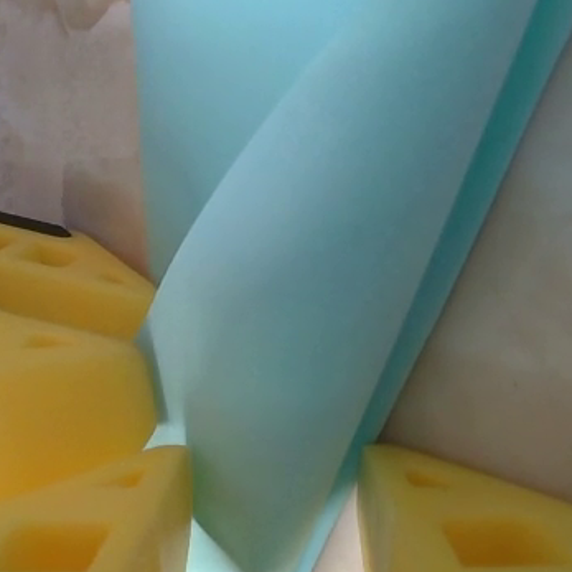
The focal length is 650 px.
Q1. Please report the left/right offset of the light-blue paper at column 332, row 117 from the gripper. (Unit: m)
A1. right: 0.006

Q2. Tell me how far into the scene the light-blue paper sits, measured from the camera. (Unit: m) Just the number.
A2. 0.071

